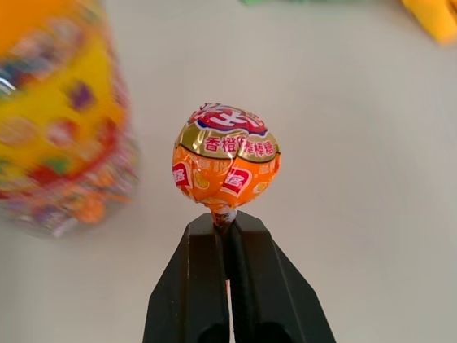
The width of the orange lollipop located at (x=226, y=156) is 0.028 m.
